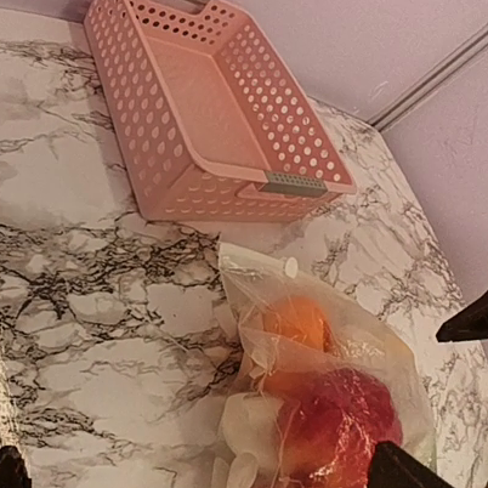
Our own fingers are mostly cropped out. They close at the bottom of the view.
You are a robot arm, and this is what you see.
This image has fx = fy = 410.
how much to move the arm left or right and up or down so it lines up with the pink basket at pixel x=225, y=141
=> The move is 1.3in to the right and 0.9in up.
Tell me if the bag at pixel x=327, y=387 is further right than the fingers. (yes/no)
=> Yes.
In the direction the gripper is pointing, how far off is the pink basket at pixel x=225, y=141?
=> Looks like 15.0in.
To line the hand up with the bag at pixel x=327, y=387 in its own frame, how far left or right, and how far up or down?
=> In gripper coordinates, pointing the fingers straight at the bag at pixel x=327, y=387 calls for a shift of 2.8in to the right and 2.4in down.
